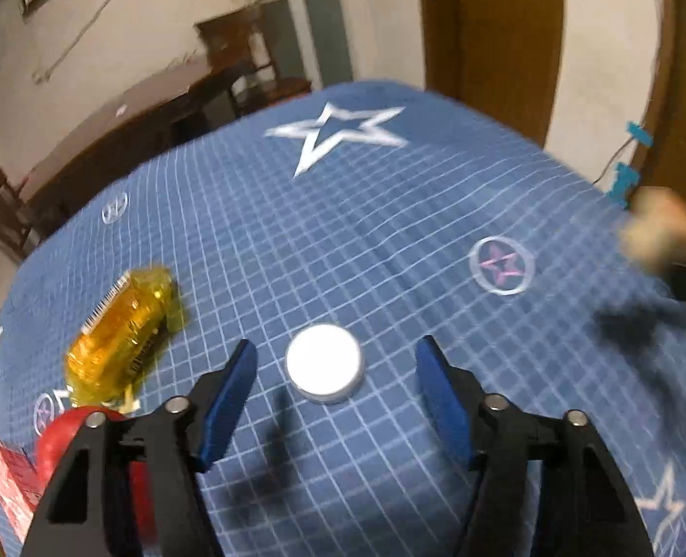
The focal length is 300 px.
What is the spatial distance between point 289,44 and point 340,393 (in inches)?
89.57

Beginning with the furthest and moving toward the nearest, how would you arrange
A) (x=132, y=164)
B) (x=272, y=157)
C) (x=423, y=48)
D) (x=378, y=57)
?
(x=378, y=57) → (x=423, y=48) → (x=132, y=164) → (x=272, y=157)

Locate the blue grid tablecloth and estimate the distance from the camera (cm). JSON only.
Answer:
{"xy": [384, 221], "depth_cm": 20.0}

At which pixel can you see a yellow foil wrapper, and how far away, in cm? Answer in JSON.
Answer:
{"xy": [124, 330], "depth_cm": 14.3}

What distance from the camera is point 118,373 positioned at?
0.459 feet

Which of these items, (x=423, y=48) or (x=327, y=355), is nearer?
(x=327, y=355)

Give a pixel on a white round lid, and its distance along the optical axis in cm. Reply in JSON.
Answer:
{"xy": [325, 361], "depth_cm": 13.9}

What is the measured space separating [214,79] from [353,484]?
38.48 inches

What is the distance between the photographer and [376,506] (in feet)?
0.340

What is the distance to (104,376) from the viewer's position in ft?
0.424

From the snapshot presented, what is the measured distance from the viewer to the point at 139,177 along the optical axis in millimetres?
308

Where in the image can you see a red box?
[11, 483]

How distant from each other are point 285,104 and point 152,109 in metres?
0.529

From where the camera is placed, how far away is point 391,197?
0.212 meters

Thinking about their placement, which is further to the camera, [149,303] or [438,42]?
[438,42]

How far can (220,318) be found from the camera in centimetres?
17.4

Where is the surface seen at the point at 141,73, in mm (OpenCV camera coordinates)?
(-1202, -1223, 1169)

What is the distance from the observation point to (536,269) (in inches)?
6.22

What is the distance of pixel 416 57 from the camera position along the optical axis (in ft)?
5.039

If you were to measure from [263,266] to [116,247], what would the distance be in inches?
7.15

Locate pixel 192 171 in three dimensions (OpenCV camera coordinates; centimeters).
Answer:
(-16.7, -11.9, 28.8)
